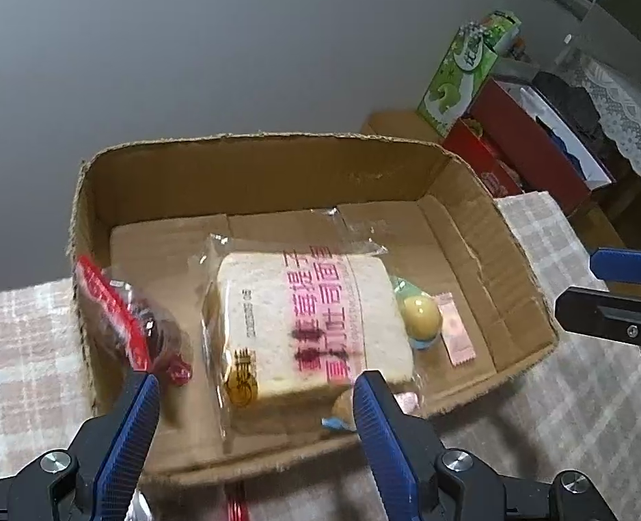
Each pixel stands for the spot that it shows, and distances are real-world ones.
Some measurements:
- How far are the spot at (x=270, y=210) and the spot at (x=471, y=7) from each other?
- The segment joining the spot at (x=270, y=210) and the spot at (x=471, y=7) has a length of 0.738 metres.
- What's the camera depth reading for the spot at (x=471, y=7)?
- The spot at (x=471, y=7) has a depth from the camera of 0.712 metres.
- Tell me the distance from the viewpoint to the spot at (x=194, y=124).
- The range from the camera to the spot at (x=194, y=124) is 0.666 metres.
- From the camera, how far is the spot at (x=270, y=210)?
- The spot at (x=270, y=210) appears at a camera distance of 0.283 metres.
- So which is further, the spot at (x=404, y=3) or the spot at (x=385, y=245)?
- Seen from the camera, of the spot at (x=404, y=3) and the spot at (x=385, y=245) the further one is the spot at (x=404, y=3).
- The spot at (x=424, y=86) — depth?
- The spot at (x=424, y=86) is at a depth of 0.866 metres.
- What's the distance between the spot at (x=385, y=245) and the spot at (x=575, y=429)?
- The actual distance between the spot at (x=385, y=245) and the spot at (x=575, y=429) is close to 0.218 metres.
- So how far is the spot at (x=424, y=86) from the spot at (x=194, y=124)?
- As the crow flies, the spot at (x=424, y=86) to the spot at (x=194, y=124) is 0.515 metres.
